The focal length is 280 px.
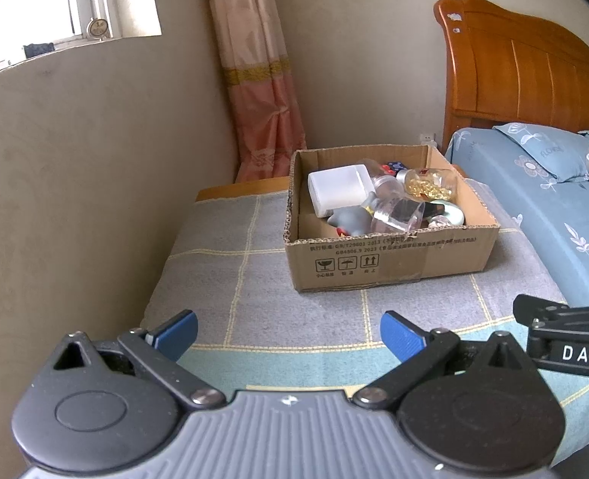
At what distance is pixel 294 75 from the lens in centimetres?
109.3

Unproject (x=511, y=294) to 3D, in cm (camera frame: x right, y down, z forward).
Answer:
(27.6, 6.8, 27.7)

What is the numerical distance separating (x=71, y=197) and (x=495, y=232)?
1.692ft

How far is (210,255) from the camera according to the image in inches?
15.72

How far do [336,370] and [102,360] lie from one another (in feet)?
0.759

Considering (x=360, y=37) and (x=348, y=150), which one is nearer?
(x=348, y=150)

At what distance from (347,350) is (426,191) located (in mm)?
262

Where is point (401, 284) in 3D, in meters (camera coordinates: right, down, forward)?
(0.129, 0.054, 0.321)

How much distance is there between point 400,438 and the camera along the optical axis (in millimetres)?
44

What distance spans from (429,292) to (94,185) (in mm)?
462

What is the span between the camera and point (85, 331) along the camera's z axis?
277 mm

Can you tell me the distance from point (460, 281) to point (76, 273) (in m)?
0.486

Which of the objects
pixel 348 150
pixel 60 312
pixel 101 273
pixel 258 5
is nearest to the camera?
pixel 60 312

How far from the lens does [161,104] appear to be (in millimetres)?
495

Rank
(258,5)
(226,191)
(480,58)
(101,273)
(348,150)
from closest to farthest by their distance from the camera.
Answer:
(101,273)
(348,150)
(226,191)
(258,5)
(480,58)

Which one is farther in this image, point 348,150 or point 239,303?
point 348,150

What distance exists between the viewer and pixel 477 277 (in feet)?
1.009

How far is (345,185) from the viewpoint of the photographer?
37.6 centimetres

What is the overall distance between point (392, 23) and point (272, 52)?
612 mm

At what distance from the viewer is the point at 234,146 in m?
1.003

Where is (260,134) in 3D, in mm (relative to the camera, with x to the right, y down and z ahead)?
(-121, -374, 961)

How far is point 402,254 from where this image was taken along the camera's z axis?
289mm

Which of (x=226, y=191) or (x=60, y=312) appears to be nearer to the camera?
(x=60, y=312)
